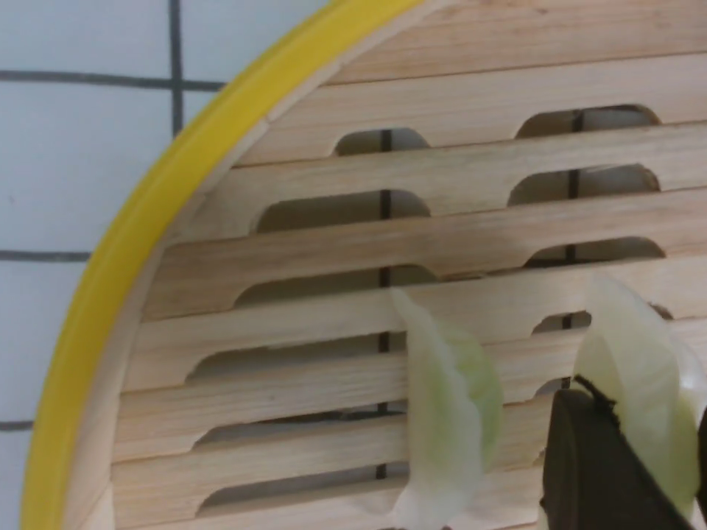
Operator: Estimate the distance between the camera and pixel 206,43. Give it in mm. Number only.
Robot: 158
Operator: the depth at pixel 462,387, in mm? Number only.
Robot: 143
Operator: What is the distance between pixel 154,460 and pixel 206,43, measured point to point, in mm? Number only.
Robot: 94
Operator: Compute the depth of pixel 143,326 in camera coordinates. Give it in mm. Number only.
Robot: 137
Operator: Say how far pixel 143,326 is from pixel 257,306. Give it in mm. Number only.
Robot: 23
Operator: Give the depth of pixel 86,22 relative to the camera. Give it in mm. Number only.
Robot: 155
Operator: what is distance between pixel 86,22 and pixel 627,274
Give it in mm. Number only.
Robot: 135
Operator: Give me the range from the camera to pixel 627,274. Give it in mm. Number only.
Robot: 148
